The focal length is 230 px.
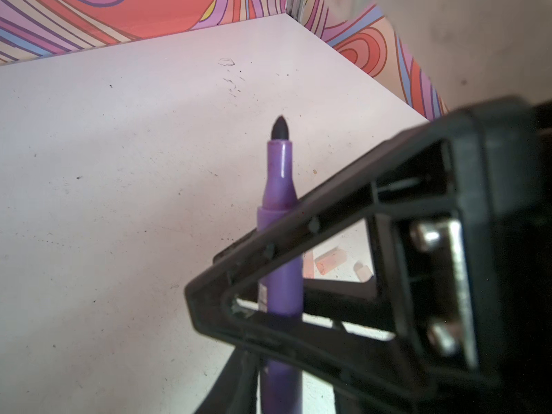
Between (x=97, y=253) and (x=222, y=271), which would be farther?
(x=97, y=253)

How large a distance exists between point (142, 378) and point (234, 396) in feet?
0.614

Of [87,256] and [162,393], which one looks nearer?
[162,393]

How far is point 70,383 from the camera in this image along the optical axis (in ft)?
0.643

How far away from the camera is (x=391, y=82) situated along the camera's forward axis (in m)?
0.545

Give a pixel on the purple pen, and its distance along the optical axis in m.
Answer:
(281, 200), 0.081 m

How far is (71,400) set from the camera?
19.2cm

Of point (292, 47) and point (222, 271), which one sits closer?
point (222, 271)

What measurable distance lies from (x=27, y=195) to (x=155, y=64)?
0.261 m

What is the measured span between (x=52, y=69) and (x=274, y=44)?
383 millimetres

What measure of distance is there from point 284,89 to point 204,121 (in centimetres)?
16.8

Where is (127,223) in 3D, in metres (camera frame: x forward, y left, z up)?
(0.264, 0.158, -0.016)

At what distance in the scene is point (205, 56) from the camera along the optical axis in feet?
1.443

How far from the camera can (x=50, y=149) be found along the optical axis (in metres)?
0.294

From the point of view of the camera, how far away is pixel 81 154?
29.8 centimetres

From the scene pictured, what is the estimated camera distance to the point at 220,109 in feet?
1.234

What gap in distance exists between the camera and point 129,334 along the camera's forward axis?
8.51 inches

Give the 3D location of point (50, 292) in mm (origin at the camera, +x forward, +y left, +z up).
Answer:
(224, 198, -70)
